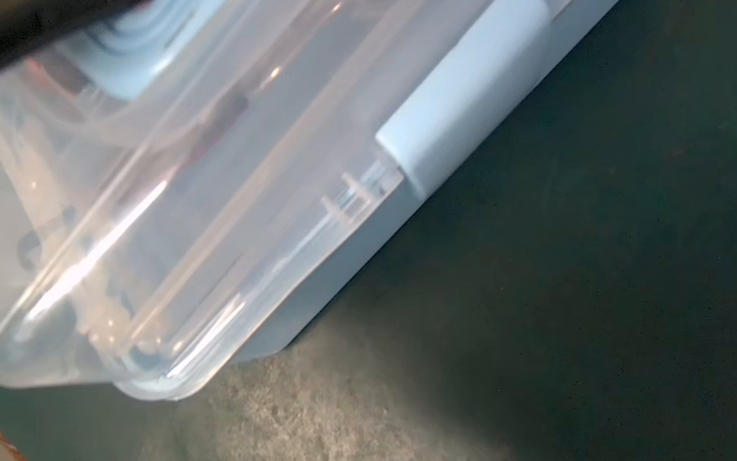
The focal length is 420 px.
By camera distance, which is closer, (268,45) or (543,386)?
(268,45)

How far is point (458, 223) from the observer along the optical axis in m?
0.191

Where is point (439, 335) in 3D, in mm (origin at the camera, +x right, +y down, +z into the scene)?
(28, 42, 183)

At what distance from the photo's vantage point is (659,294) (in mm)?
170

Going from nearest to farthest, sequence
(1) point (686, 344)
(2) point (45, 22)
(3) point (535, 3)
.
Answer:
1. (2) point (45, 22)
2. (3) point (535, 3)
3. (1) point (686, 344)

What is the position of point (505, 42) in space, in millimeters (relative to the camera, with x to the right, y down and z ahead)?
(28, -38, 101)

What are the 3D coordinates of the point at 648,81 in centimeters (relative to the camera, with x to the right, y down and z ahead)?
(10.5, -5.3, 18.6)

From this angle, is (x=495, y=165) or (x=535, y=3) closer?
(x=535, y=3)

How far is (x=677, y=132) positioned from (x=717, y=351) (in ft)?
0.244

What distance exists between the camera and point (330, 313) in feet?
0.639

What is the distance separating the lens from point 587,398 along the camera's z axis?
0.168m

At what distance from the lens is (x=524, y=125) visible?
193 millimetres

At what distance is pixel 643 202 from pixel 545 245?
3.6cm

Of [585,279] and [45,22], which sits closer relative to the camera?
[45,22]

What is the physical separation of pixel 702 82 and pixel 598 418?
122 mm

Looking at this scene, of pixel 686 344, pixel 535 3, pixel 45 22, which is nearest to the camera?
pixel 45 22

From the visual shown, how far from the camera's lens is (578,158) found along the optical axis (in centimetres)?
18.6

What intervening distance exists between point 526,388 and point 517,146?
92 mm

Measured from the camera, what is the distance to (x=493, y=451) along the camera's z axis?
170 millimetres

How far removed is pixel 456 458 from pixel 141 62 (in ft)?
0.553

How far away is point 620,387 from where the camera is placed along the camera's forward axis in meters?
0.166

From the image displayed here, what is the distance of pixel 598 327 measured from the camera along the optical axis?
172mm

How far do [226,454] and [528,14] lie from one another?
20.0 centimetres
